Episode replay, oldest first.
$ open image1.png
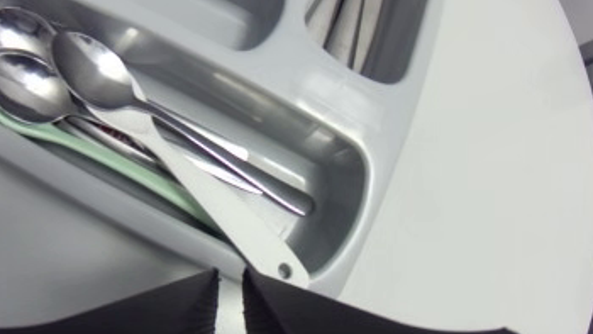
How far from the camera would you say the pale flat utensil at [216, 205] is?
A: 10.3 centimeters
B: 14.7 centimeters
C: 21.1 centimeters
B
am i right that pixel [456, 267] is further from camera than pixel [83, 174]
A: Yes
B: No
A
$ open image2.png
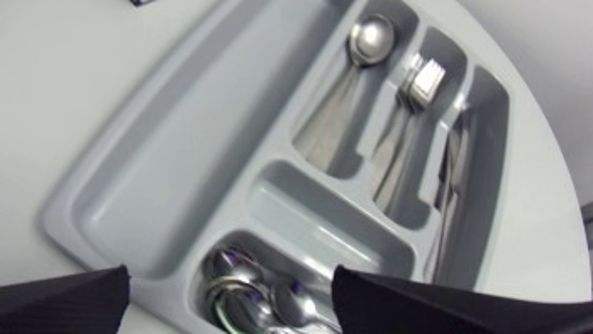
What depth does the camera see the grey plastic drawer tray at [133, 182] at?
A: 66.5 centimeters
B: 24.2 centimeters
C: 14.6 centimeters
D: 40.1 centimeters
B
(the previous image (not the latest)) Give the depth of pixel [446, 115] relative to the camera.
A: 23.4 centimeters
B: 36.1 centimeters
A
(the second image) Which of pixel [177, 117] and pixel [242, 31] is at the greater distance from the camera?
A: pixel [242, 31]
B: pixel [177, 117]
A
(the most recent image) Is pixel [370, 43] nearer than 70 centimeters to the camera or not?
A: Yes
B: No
A
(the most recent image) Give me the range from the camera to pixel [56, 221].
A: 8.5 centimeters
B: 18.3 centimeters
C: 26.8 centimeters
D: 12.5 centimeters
B
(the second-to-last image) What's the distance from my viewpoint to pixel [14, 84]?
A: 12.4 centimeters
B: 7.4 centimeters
A
